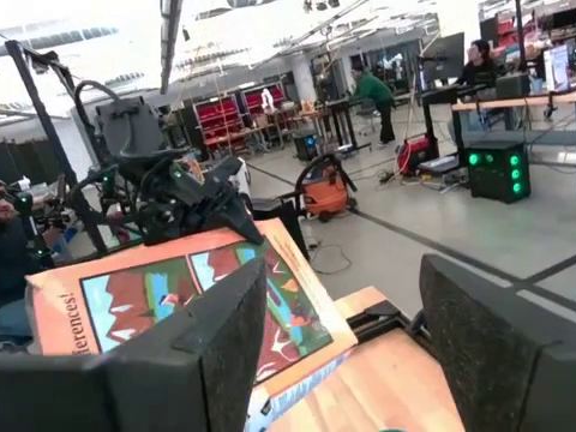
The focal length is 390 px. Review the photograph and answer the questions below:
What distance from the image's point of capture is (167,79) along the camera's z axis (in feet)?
17.12

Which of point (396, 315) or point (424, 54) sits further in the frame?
point (424, 54)

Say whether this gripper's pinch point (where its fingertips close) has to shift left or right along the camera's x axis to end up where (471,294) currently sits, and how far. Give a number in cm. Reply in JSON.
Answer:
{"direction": "right", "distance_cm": 2.4}

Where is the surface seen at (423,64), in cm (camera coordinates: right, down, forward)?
(165.2, -185.4, 466.0)

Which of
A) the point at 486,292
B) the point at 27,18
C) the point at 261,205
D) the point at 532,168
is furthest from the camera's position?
the point at 27,18

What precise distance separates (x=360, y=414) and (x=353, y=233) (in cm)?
331.7

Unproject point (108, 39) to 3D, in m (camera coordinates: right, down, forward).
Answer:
(-2.245, -2.221, 4.909)

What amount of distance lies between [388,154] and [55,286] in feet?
19.47

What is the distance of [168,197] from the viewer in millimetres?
486

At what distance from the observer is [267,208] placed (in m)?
3.32

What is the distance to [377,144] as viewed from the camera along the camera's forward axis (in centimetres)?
628.0

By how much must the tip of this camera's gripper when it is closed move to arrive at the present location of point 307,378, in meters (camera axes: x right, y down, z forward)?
(0.007, 0.158, 0.312)

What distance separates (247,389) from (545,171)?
478.3cm

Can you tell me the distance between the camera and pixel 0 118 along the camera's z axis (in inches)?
189.41

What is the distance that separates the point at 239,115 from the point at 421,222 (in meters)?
3.28

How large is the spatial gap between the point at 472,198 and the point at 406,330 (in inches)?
139.67

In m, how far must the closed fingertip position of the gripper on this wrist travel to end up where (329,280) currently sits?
3.05

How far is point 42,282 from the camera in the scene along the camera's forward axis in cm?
37.3

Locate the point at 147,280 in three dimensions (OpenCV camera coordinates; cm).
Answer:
(-14.8, 6.8, 41.4)

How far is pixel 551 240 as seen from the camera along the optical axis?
8.835ft

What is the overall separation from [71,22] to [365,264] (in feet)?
14.82

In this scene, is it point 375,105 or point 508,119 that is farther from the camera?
point 375,105

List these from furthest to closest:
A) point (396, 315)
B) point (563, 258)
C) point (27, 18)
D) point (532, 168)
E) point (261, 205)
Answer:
point (27, 18)
point (532, 168)
point (261, 205)
point (563, 258)
point (396, 315)

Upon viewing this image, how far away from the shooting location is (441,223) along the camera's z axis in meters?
3.52

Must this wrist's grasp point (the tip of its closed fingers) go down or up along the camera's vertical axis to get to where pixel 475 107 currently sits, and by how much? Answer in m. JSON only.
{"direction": "up", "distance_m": 1.108}

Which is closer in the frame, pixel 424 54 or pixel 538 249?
pixel 538 249

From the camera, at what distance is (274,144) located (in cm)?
597.7
